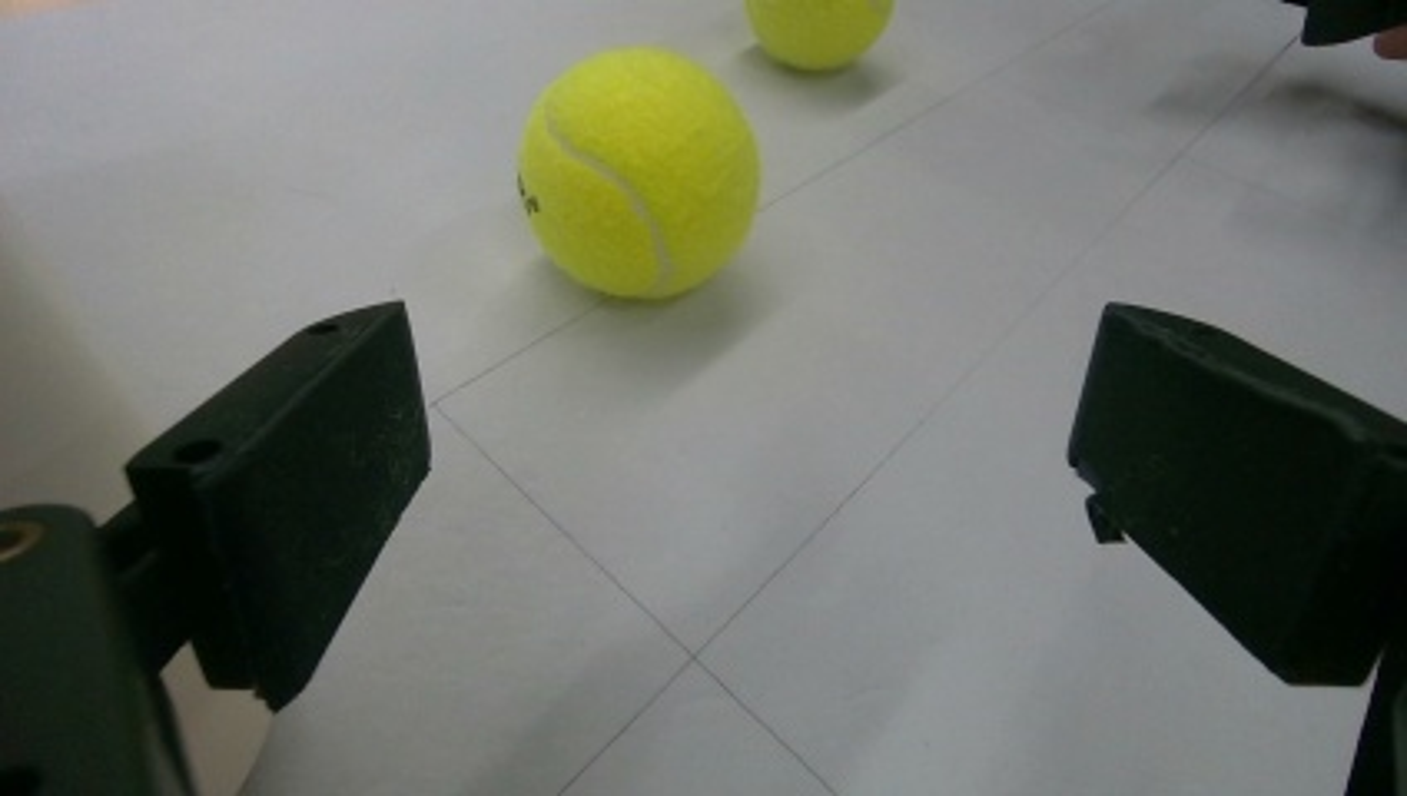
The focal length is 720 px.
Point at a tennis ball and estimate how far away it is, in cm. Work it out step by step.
Pixel: (638, 157)
Edges: (638, 48), (638, 296)
Size in pixels = 296 - 48 = 248 px
Real size: about 6.1 cm
Distance from the camera = focal length * real size / size in pixels = 720 * 6.1 / 248 = 17.7 cm
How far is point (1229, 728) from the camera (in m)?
0.14
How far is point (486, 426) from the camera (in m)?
0.17
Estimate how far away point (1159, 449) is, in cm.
7.9
